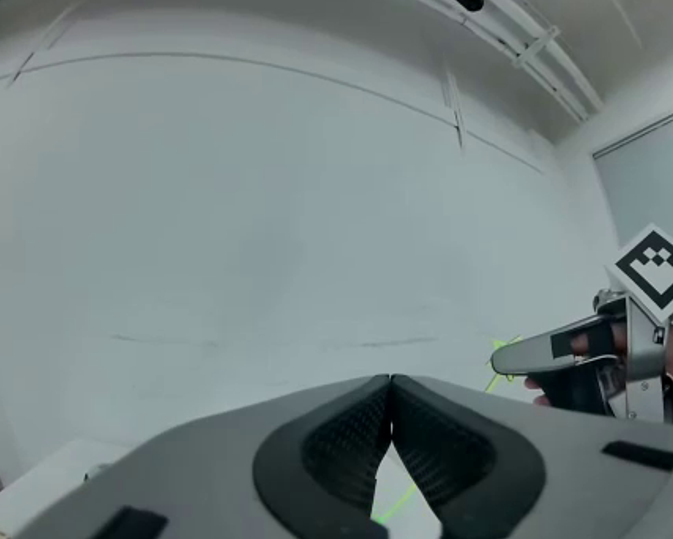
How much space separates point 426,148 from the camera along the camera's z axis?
92.4 centimetres

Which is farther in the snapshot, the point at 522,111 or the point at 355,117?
the point at 522,111

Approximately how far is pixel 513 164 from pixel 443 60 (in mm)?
853

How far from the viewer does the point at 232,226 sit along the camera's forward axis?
0.677 m

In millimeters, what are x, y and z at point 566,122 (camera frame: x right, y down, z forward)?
(1907, -1305, 1232)

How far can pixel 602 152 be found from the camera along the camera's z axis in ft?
3.201

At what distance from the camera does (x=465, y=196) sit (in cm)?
93.1

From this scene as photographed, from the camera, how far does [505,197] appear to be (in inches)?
39.74

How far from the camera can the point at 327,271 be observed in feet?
2.372

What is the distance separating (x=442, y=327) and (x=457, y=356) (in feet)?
0.450

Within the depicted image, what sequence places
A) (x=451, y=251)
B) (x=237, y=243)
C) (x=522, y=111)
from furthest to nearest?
(x=522, y=111) → (x=451, y=251) → (x=237, y=243)

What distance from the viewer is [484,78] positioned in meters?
1.299

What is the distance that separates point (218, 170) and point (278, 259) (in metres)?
0.334

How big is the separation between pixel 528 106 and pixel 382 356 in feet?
8.039

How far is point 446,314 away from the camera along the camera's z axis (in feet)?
2.605

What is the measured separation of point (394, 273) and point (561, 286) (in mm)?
1166

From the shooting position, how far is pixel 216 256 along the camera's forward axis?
2.142ft

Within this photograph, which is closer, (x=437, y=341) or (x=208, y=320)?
(x=208, y=320)

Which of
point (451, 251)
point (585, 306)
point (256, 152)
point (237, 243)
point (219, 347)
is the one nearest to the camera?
point (219, 347)

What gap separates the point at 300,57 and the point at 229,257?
0.916m

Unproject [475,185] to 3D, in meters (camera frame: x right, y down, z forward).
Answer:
(0.645, -0.408, 0.963)

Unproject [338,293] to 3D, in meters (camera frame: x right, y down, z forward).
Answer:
(0.004, 0.073, 0.718)

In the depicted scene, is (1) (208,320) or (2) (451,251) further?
(2) (451,251)
